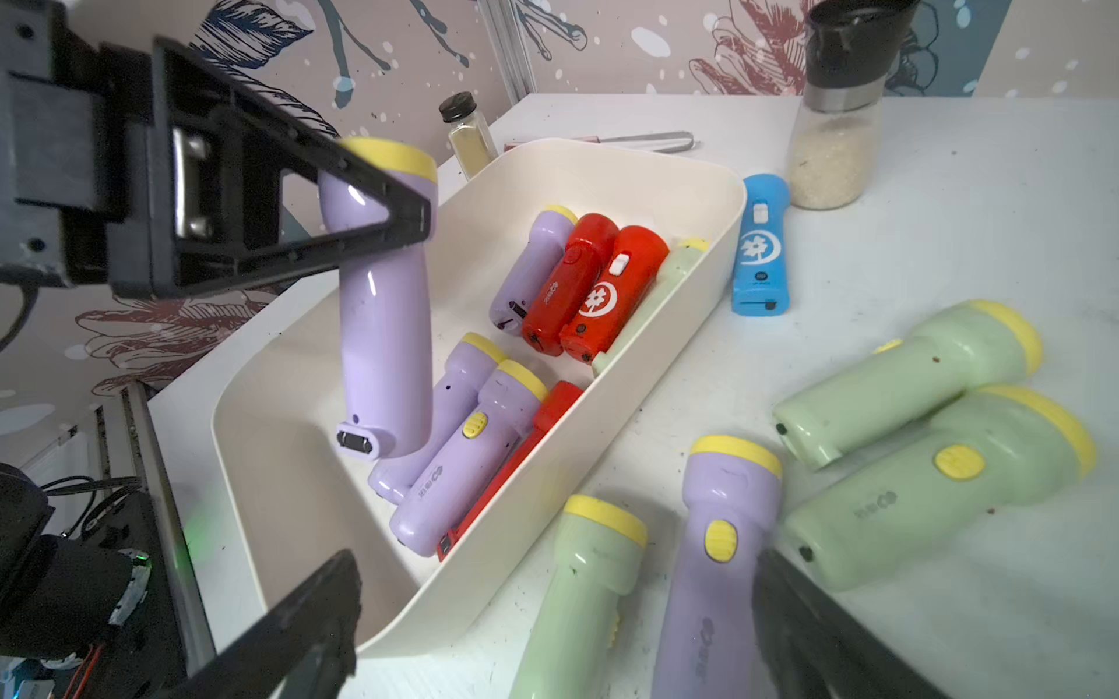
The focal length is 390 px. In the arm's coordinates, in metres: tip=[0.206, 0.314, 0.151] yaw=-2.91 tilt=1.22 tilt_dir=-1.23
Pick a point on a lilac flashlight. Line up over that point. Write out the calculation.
Lilac flashlight: at (732, 476)
Where the gripper would land: (633, 653)
Offset right in the image ≈ 0.060 m
Offset up in the image ≈ 0.058 m
Image right, in the arm's axes = (cos(yaw), sin(yaw)) = (cos(-2.91), sin(-2.91)) = (-0.973, -0.230)
Image up, in the arm's axes = (-sin(yaw), cos(yaw)) = (0.230, -0.973)
Move = offset right · image right + offset up · image up = 0.060 · (-0.973, -0.230) + 0.058 · (0.230, -0.973) = (-0.045, -0.070) m
Target = tip + move = (0.206, 0.314) + (-0.045, -0.070) = (0.161, 0.244) m
Length of the move = √((-0.045)² + (-0.070)²) = 0.083 m
Lined up before moving (within 0.02 m)? 0.083 ≥ 0.02, so no
